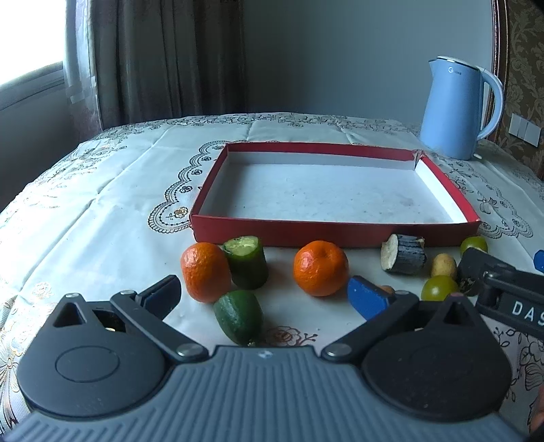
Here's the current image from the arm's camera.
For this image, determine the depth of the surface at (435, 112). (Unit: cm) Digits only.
45.0
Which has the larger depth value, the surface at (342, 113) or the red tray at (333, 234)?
surface at (342, 113)
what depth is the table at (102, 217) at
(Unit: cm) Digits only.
27.9
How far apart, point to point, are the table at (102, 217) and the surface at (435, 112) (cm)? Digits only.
66.3
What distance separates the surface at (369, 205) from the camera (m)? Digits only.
0.292
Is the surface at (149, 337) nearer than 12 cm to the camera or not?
yes
